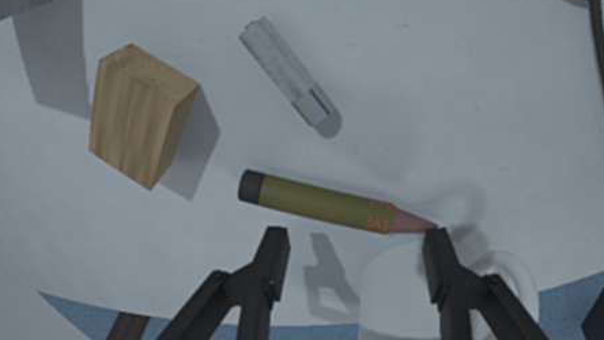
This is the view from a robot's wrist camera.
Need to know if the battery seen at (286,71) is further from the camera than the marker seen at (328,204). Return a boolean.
False

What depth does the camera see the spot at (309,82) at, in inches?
5.1 inches.

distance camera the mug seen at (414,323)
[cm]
14.8 centimetres.

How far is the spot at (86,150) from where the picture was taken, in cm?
19.7 centimetres.

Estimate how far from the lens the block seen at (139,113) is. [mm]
137 millimetres.

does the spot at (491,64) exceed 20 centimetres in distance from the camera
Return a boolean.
False

